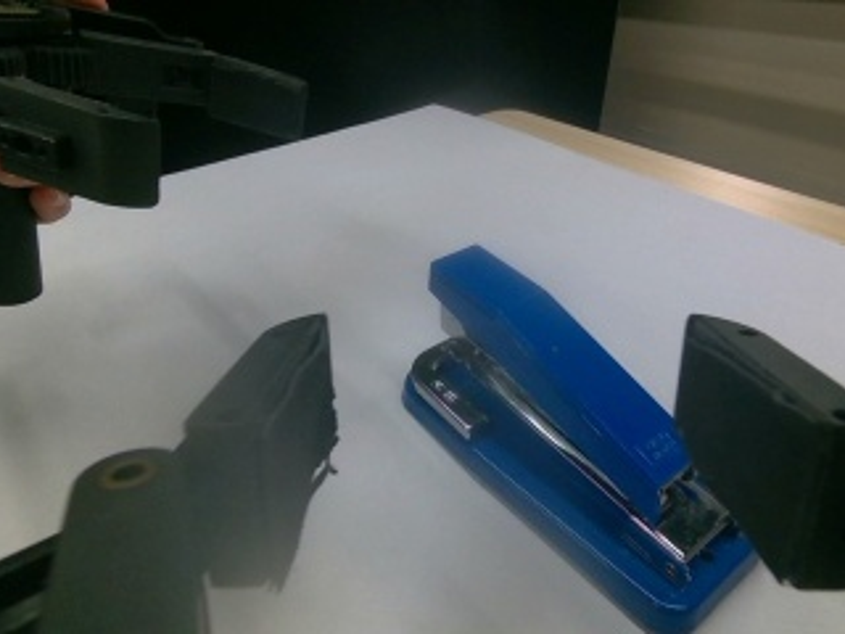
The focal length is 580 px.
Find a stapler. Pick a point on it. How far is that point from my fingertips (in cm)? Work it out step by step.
Where the fingertips would meet: pixel (498, 360), depth ≈ 11.2 cm
Stapler: pixel (521, 394), depth ≈ 20.2 cm
Ahead = object depth - fingertip depth = 20.2 - 11.2 = 9.0 cm
Right of the fingertips ≈ 1.5 cm
Down from the fingertips ≈ 1.9 cm
Straight-line distance = sqrt(ahead^2 + right^2 + down^2) = sqrt(9.0^2 + 1.5^2 + 1.9^2) = 9.3 cm
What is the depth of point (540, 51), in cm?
115.7
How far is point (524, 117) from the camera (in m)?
0.588
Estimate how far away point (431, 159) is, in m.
0.451
